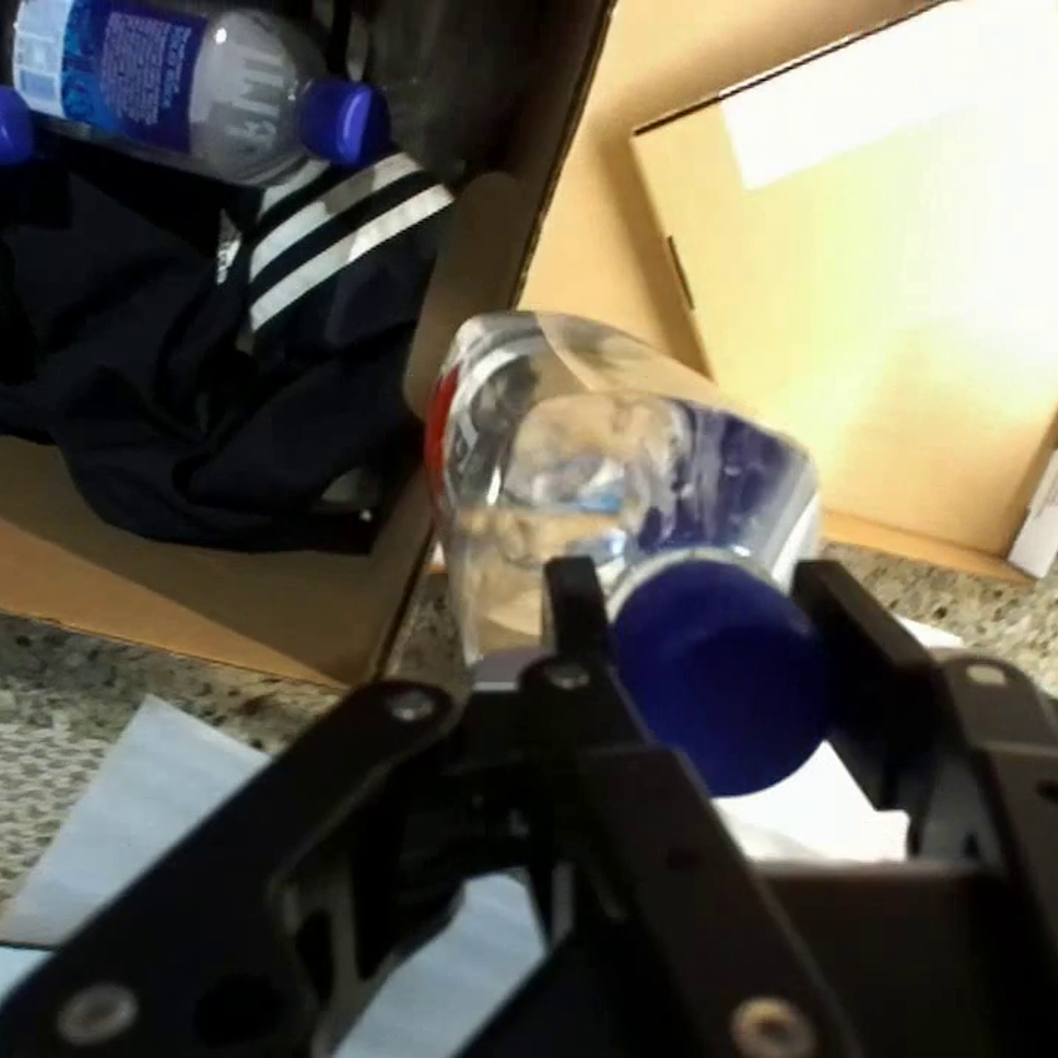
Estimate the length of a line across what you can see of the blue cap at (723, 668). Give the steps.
Actual size ≈ 3.4 cm
Endpoints: (663, 571), (790, 774)
Size in pixels = √((790 − 663)² + (774 − 571)²) = 239 px
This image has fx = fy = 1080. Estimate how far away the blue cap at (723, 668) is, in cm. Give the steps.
Distance from the camera = focal length × actual size / size in pixels = 1080 × 3.4 / 239 = 15.4 cm
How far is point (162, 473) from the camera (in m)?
0.495
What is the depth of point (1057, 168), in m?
0.597
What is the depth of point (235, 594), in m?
0.484
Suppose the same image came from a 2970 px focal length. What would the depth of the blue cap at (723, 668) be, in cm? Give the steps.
Distance from the camera = focal length × actual size / size in pixels = 2970 × 3.4 / 239 = 42.3 cm
